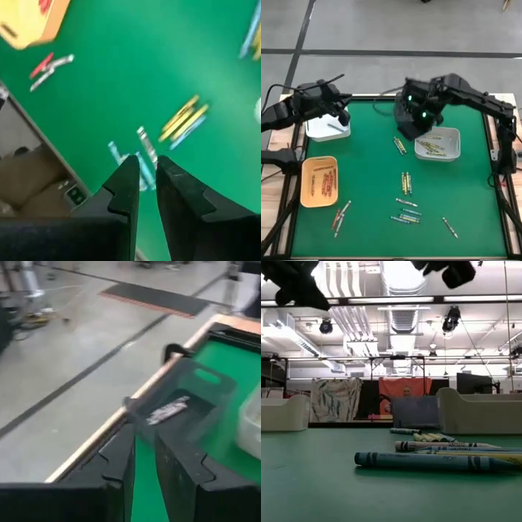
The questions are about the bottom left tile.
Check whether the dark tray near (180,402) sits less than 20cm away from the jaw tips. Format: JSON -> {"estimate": false}
